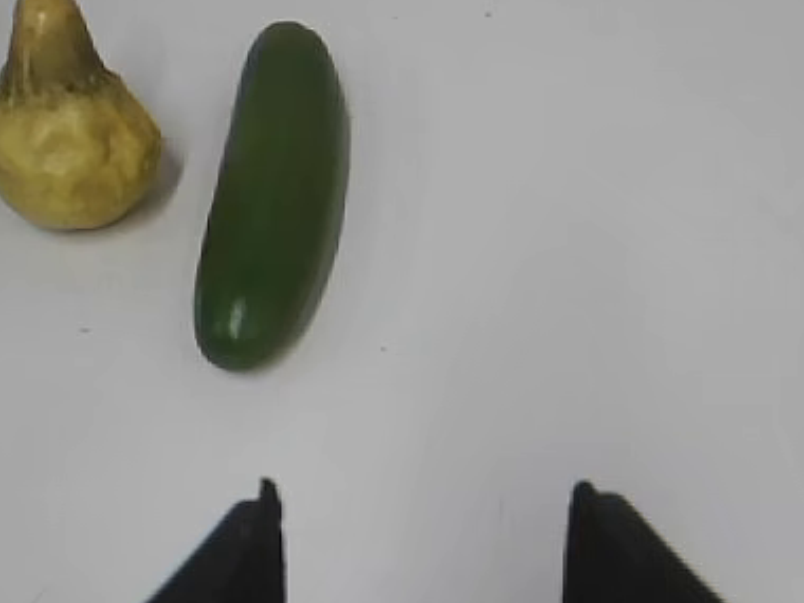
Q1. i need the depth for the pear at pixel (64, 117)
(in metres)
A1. Approximately 0.391 metres.

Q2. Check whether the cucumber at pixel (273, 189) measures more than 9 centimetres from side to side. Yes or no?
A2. no

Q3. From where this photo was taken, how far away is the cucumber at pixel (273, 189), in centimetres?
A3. About 39.7 centimetres.

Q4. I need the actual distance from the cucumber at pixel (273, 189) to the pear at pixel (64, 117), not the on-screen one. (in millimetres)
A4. About 82 millimetres, straight-line.

